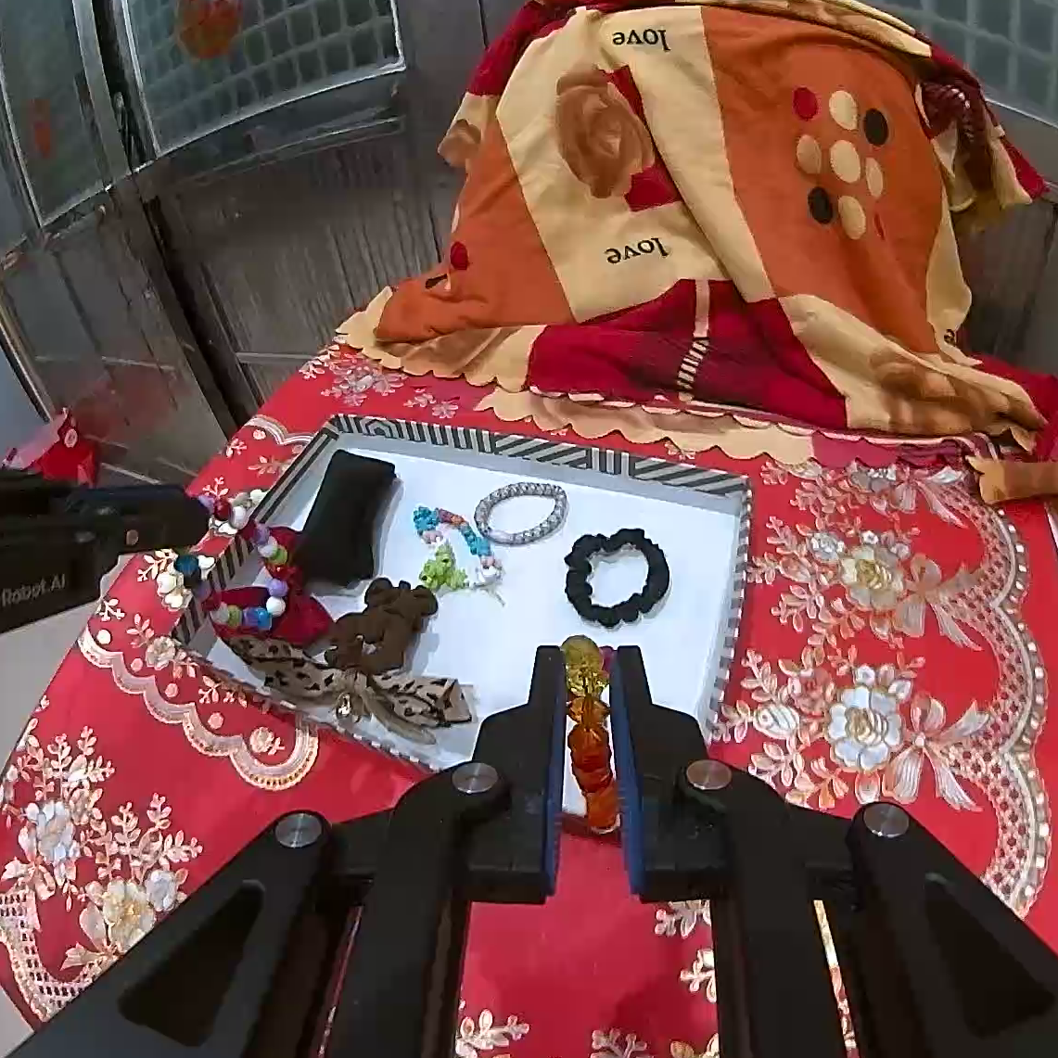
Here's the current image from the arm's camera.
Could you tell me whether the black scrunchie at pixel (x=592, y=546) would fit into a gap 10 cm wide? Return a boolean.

true

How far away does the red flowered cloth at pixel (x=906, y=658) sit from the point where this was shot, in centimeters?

roughly 29.9 cm

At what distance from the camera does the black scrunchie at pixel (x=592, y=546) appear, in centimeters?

roughly 35.8 cm

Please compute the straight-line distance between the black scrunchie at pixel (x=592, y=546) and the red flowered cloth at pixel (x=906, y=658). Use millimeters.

roughly 210 mm

